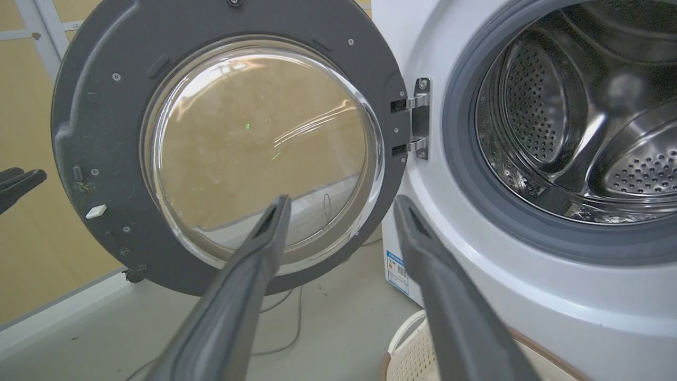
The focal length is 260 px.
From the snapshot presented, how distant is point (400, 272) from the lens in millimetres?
656

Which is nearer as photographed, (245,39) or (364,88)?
(245,39)

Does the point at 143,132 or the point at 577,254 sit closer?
the point at 143,132

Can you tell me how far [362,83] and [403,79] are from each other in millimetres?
108

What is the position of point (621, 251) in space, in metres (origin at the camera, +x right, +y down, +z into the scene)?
(0.340, 0.074, 0.291)

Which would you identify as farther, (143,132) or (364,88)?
(364,88)

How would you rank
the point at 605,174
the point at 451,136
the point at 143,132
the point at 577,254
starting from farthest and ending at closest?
the point at 605,174 > the point at 451,136 > the point at 577,254 > the point at 143,132

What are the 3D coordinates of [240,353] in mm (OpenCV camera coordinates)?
(-24, 41, 64)

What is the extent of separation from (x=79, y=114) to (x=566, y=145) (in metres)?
0.89

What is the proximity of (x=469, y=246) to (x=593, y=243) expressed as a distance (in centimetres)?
17.9

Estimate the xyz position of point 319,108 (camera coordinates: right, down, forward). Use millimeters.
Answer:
(-24, -107, 341)

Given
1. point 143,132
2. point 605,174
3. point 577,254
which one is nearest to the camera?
point 143,132

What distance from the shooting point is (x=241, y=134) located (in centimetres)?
32.0

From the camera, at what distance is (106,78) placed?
0.834ft

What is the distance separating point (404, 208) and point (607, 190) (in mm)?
760

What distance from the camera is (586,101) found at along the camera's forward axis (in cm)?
54.2

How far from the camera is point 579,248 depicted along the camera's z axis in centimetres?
32.8

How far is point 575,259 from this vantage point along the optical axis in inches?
13.27

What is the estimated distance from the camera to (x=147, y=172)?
0.30 meters

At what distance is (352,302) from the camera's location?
2.360 feet

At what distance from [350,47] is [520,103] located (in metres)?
0.56

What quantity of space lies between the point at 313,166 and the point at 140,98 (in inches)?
8.32

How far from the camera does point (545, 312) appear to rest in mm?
377
